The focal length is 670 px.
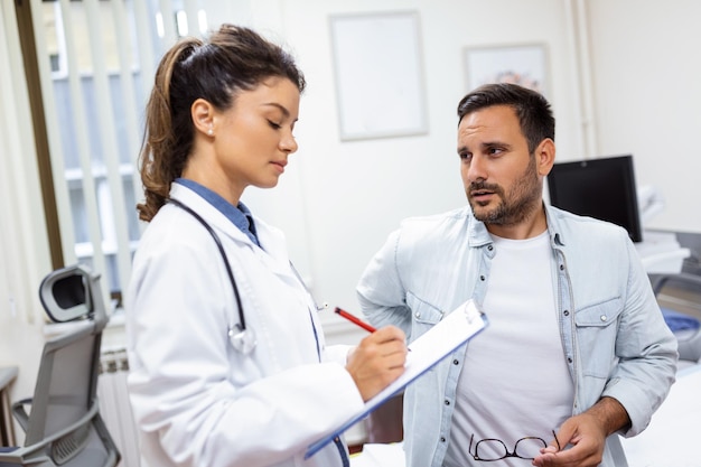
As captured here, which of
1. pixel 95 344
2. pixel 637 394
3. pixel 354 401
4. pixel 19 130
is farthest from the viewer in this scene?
pixel 19 130

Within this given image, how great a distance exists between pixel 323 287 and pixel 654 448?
168 cm

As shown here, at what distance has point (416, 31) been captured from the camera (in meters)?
3.07

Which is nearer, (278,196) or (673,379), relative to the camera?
(673,379)

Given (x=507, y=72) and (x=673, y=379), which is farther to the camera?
(x=507, y=72)

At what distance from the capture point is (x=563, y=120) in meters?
3.29

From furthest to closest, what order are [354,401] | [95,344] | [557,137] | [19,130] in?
[557,137], [19,130], [95,344], [354,401]

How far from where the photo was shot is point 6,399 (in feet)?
9.29

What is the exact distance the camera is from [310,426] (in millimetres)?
790

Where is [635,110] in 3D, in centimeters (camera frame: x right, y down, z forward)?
(128, -55, 300)

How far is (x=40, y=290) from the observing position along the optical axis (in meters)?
2.03

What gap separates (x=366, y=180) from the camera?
10.1 ft

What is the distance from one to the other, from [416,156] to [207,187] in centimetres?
227

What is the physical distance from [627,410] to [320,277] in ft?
6.53

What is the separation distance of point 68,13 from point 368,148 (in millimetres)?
1385

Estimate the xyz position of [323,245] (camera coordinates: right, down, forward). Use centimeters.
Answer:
(-13, 6, 309)

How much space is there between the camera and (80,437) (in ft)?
7.14

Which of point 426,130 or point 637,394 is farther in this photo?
point 426,130

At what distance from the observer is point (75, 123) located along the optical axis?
2.81 metres

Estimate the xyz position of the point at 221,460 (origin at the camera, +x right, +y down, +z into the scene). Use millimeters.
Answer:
(-149, 262, 770)

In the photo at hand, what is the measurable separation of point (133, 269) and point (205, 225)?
0.10 meters

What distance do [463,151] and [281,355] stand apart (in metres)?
0.69

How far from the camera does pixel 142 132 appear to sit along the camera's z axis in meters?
1.02
